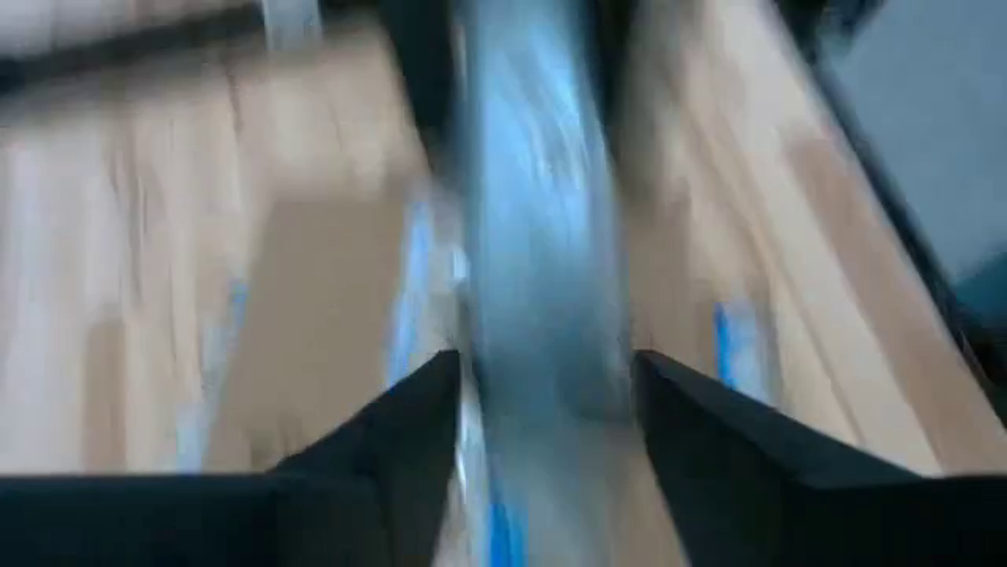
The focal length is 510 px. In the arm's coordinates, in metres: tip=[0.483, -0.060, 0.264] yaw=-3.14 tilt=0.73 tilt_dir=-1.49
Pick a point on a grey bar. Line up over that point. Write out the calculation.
Grey bar: at (535, 300)
Where the gripper would land: (554, 382)
Gap right in the image ≈ -0.004 m
Gap up in the image ≈ 0.018 m
Image right, in the arm's axes = (cos(yaw), sin(yaw)) = (cos(-3.14), sin(-3.14)) = (-1.000, -0.002)
Image up, in the arm's axes = (-sin(yaw), cos(yaw)) = (0.002, -1.000)
Move = gap right · image right + gap up · image up = -0.004 · (-1.000, -0.002) + 0.018 · (0.002, -1.000) = (0.004, -0.018) m
Goal = tip + move = (0.483, -0.060) + (0.004, -0.018) = (0.487, -0.078) m
Length of the move = √(0.004² + (-0.018)²) = 0.018 m
Lined up before the move (within 0.02 m)? 0.018 < 0.02, so yes
